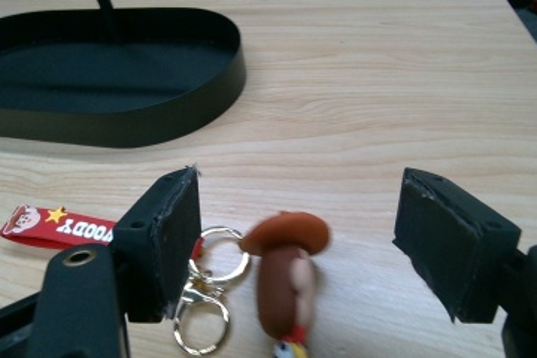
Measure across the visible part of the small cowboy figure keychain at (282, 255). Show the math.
Real span ~ 4.5 cm
Opposite edges: (268, 333), (290, 212)
Span in the image = sqrt((290 - 268)**2 + (333 - 212)**2) = 123 px
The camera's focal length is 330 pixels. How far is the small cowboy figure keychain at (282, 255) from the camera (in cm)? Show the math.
Depth = focal length * real span / span in the image = 330 * 4.5 / 123 = 12.1 cm
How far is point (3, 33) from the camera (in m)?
0.33
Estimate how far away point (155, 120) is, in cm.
20.7
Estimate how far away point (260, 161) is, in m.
0.20
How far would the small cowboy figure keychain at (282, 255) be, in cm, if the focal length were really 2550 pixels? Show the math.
Depth = focal length * real span / span in the image = 2550 * 4.5 / 123 = 93.3 cm
